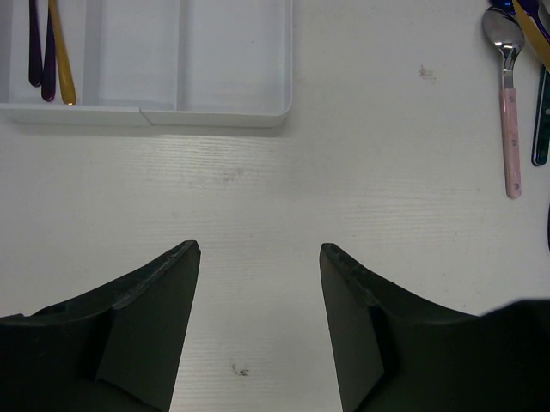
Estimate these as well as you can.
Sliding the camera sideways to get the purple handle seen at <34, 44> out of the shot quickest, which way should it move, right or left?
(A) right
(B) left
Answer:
A
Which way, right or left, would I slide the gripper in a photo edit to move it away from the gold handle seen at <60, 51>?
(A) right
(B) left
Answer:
A
